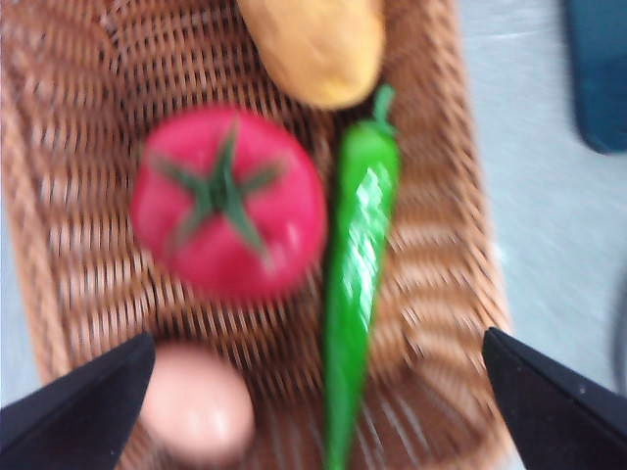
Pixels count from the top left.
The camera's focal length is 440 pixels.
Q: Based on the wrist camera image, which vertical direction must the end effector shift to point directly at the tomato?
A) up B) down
A) up

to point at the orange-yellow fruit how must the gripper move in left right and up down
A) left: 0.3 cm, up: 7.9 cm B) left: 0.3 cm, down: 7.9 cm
A) left: 0.3 cm, up: 7.9 cm

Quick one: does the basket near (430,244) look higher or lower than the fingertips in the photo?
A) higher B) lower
A) higher

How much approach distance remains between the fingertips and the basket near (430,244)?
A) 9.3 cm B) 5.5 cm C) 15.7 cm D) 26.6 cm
A) 9.3 cm

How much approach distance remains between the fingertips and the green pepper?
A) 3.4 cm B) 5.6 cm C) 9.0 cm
C) 9.0 cm

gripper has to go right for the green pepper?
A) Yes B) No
A) Yes

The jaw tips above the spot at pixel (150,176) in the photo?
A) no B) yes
A) no

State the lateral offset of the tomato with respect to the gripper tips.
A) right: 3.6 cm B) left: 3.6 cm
B) left: 3.6 cm

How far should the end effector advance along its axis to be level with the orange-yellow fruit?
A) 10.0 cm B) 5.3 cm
A) 10.0 cm

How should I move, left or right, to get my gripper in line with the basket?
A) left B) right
B) right

